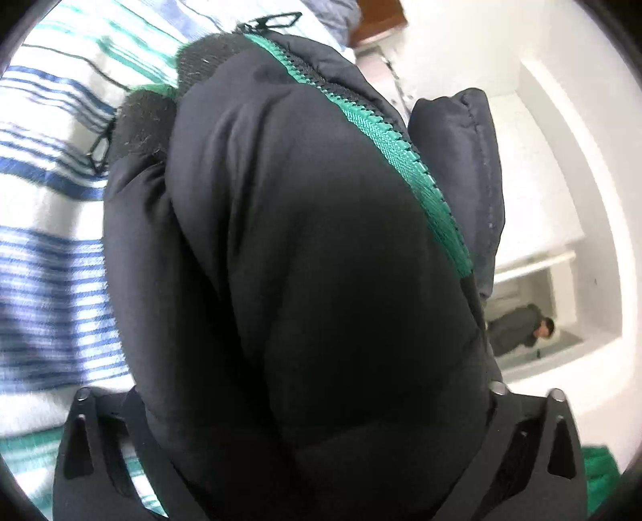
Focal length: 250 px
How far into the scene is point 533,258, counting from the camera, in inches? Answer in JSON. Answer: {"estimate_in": 74.3}
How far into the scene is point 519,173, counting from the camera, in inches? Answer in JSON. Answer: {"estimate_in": 75.0}
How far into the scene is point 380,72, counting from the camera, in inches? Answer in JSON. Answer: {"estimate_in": 52.9}
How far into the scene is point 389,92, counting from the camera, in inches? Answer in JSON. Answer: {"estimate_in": 55.2}
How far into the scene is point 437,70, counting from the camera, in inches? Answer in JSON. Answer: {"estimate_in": 62.0}
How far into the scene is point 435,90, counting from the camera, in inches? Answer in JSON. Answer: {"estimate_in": 72.6}
